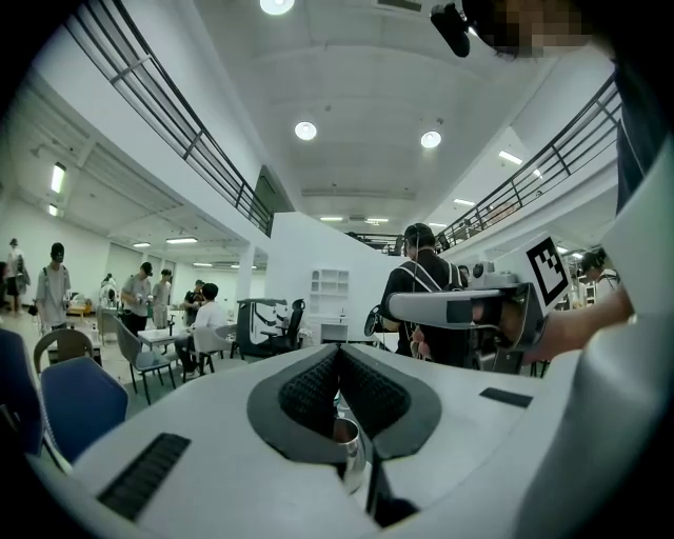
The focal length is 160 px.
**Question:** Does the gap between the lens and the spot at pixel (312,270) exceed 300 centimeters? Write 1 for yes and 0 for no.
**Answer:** 1

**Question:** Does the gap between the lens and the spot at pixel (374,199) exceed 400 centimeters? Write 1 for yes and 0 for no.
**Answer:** 1

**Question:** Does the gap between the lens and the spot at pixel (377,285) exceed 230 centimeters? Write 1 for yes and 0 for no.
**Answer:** 1

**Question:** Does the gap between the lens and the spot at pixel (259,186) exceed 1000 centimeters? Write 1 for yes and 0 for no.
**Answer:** 0

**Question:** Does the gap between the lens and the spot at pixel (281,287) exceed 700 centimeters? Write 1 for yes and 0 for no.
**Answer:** 0

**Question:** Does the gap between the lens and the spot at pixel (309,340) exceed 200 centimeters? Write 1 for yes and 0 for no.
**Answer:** 1

